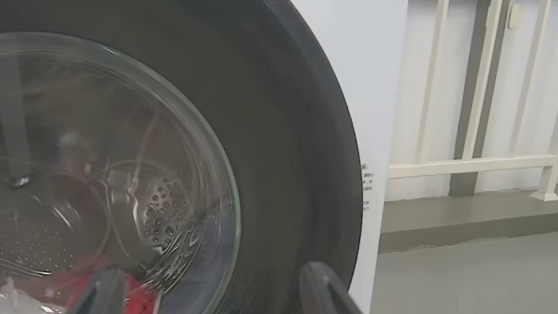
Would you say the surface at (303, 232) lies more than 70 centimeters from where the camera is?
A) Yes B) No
B
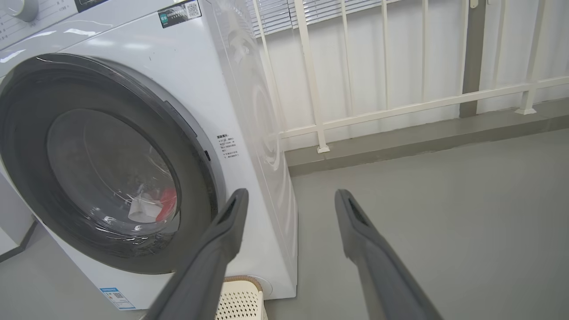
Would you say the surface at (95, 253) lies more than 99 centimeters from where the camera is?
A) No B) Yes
A
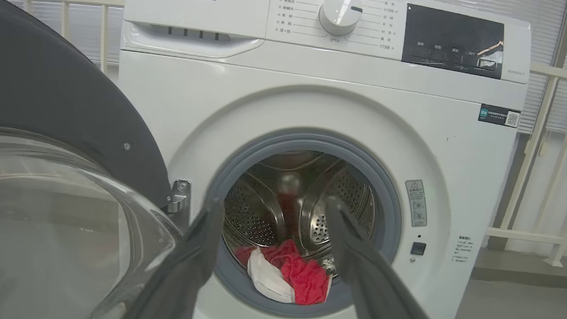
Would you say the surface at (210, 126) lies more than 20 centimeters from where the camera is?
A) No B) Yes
B
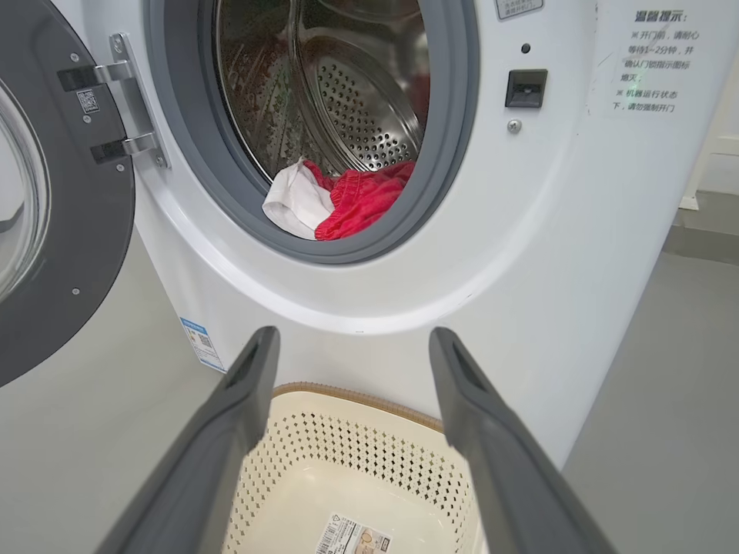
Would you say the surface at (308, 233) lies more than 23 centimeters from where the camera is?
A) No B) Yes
B
